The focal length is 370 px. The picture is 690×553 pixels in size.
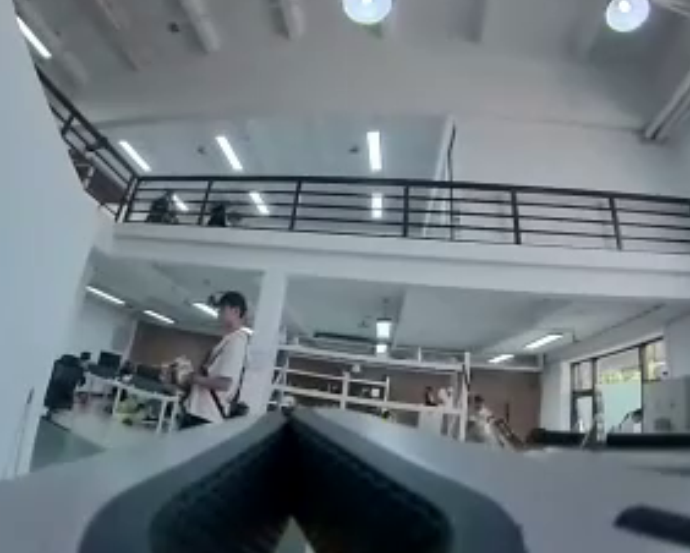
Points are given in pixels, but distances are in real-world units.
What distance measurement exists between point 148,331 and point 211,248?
3271mm

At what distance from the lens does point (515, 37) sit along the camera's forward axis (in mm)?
4875

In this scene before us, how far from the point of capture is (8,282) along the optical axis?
1.71 meters

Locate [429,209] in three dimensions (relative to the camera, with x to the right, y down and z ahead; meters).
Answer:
(1.110, -0.860, 4.724)

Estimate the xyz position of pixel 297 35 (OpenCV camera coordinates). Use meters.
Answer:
(-0.688, -3.861, 5.100)

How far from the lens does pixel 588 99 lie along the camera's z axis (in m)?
4.97

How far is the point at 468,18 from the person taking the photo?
15.520 ft

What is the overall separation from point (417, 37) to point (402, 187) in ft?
8.77

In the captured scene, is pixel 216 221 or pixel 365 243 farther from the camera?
pixel 216 221

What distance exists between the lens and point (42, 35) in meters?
4.06

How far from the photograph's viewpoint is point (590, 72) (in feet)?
16.53

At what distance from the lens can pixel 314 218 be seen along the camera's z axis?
15.489 feet

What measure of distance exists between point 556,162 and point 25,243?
6216mm

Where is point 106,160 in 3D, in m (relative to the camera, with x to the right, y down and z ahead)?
(-3.221, -1.532, 4.179)

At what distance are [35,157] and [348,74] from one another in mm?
4580

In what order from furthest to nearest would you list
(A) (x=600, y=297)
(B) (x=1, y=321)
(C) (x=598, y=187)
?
(C) (x=598, y=187), (A) (x=600, y=297), (B) (x=1, y=321)

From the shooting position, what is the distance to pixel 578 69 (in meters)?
5.05

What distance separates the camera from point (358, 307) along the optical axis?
538.8cm

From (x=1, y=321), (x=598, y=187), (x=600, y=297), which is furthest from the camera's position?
(x=598, y=187)

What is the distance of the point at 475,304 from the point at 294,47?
477.8 cm

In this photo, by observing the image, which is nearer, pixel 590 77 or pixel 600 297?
pixel 600 297

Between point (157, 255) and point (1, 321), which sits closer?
point (1, 321)

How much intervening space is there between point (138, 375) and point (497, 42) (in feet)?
27.28
